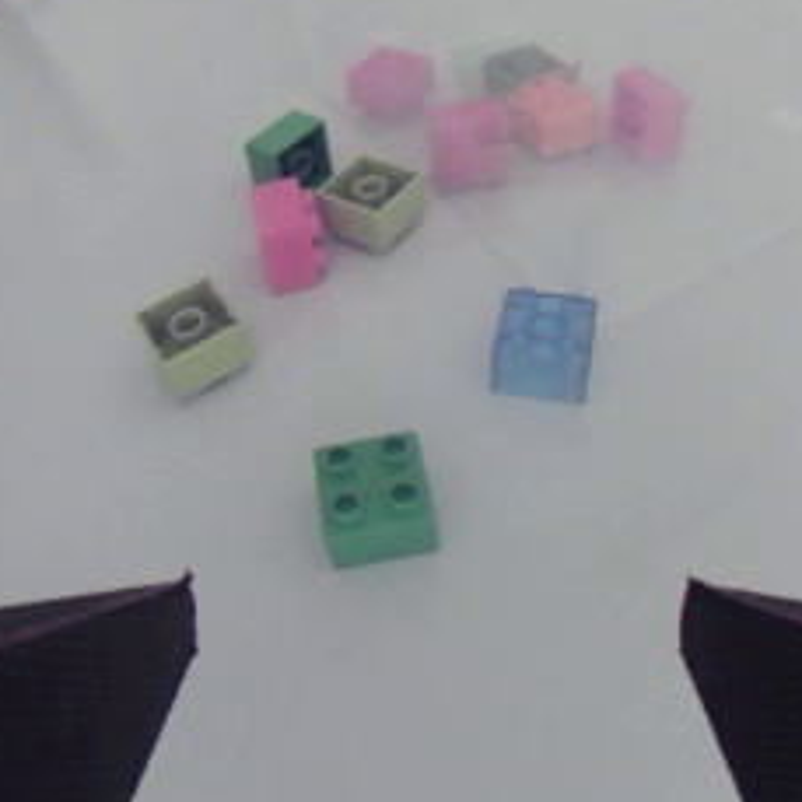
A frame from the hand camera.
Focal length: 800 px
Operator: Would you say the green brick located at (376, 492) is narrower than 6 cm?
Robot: yep
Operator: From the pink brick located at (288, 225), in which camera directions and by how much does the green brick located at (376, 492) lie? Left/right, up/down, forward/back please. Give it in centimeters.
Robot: 3.7 cm to the right / 8.8 cm down / 5.8 cm back
